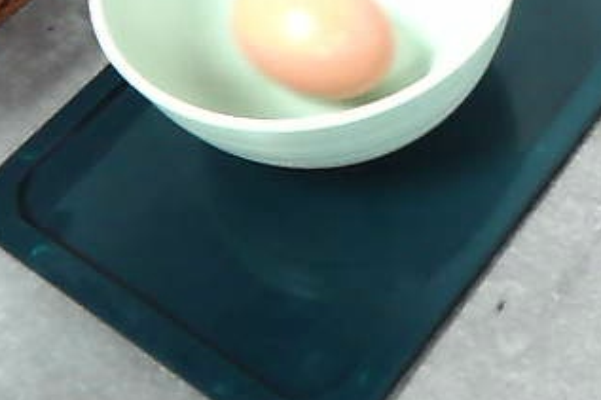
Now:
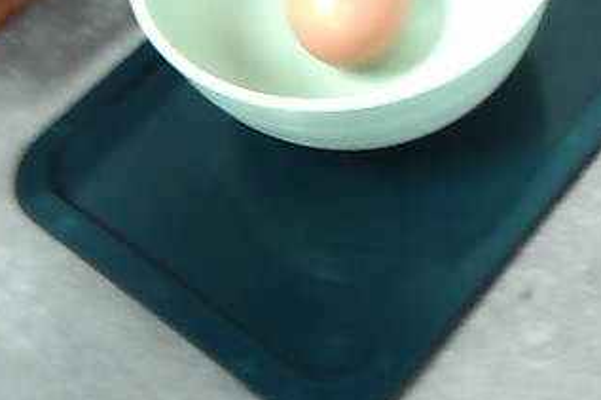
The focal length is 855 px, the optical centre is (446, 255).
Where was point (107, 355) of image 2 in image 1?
[81, 382]
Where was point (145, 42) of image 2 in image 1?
[108, 65]
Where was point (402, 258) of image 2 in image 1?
[377, 274]
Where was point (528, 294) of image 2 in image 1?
[502, 306]
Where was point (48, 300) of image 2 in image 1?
[20, 328]
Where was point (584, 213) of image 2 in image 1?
[555, 223]
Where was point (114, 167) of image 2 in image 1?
[84, 192]
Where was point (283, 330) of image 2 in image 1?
[259, 350]
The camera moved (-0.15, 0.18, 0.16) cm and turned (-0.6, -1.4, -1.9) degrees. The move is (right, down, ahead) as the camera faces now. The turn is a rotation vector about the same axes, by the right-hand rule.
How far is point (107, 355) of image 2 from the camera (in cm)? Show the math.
Same point in image 1: (81, 382)
Lens distortion: small
Corrected for the turn = (81, 382) rotated by (0.6, 1.4, 1.9) degrees = (102, 360)
Parallax in x = 102 - 107 = -5 px, too small to triangulate
Estimated depth: about 27.2 cm
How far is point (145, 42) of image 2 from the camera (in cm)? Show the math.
Same point in image 1: (108, 65)
Lens distortion: small
Corrected for the turn = (108, 65) rotated by (0.6, 1.4, 1.9) degrees = (138, 47)
Parallax in x = 138 - 145 = -7 px, too small to triangulate
Estimated depth: about 32.4 cm
